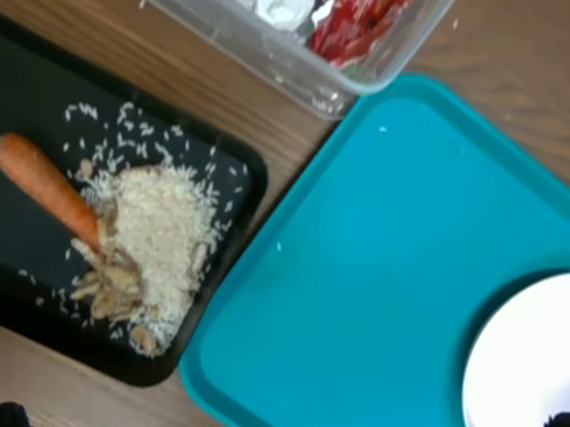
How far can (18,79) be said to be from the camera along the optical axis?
0.384m

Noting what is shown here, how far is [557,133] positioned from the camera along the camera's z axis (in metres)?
0.425

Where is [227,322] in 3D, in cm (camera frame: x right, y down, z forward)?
(-4.4, 8.4, 40.4)

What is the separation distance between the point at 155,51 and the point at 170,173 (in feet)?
0.290

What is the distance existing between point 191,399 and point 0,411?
0.341 meters

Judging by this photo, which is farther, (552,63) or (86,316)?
(552,63)

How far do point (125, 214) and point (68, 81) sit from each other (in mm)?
104

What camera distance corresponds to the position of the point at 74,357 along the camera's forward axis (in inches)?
15.17

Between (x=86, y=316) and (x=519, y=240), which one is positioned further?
(x=519, y=240)

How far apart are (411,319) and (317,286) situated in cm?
8.0

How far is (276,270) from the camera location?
40.6 centimetres

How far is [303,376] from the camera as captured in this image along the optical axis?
1.351 feet

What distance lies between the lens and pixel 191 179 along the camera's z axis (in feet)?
1.305

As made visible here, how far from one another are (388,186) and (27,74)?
0.901 ft

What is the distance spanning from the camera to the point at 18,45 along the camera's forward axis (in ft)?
1.255

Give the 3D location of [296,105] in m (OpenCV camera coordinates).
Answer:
(0.009, -0.080, 0.405)

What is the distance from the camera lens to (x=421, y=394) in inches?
16.58

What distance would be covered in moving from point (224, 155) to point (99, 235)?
0.106 metres

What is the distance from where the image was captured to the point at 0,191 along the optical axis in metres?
0.386

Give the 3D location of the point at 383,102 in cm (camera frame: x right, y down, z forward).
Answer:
(7.4, -8.3, 40.5)
